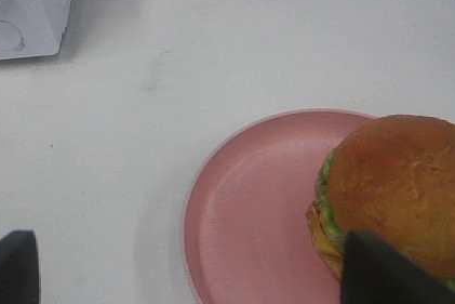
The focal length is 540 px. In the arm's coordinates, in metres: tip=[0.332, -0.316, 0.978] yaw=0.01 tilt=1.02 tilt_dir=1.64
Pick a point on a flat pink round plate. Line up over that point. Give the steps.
Flat pink round plate: at (252, 246)
Where the gripper would land: below the image
Error right in the image: about 0.027 m
Error up in the image: about 0.118 m
Image right, in the arm's axes = (cos(yaw), sin(yaw)) = (cos(0.01), sin(0.01)) = (1.000, 0.010)
Image up, in the arm's axes = (-sin(yaw), cos(yaw)) = (-0.010, 1.000)
Move = error right * image right + error up * image up = 0.027 * (1.000, 0.010) + 0.118 * (-0.010, 1.000) = (0.026, 0.118) m
New position = tip + move = (0.332, -0.316) + (0.026, 0.118) = (0.358, -0.198) m
Length of the move = sqrt(0.026^2 + 0.118^2) = 0.121 m
Lined up to begin with (within 0.02 m)? 0.121 >= 0.02, so no
